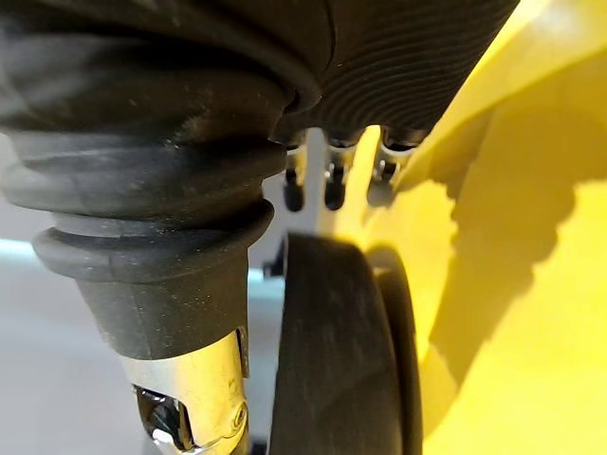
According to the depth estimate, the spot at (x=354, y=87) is 2.7 in from the camera.
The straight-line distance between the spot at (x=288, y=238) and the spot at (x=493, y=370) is 4.0 in.
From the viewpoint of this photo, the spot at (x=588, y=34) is 2.8 in away.
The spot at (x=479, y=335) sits 3.9 in from the camera.
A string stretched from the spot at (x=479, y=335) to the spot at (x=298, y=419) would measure 2.7 in.
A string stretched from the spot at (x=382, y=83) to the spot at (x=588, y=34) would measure 2.3 in.
